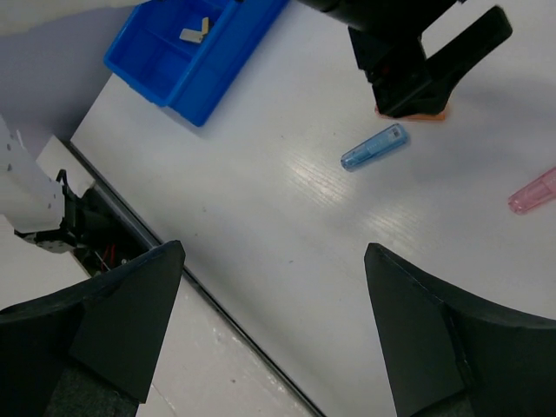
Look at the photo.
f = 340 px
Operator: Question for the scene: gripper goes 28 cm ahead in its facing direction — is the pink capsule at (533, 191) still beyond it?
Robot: Nope.
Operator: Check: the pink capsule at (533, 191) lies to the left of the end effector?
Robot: Nope.
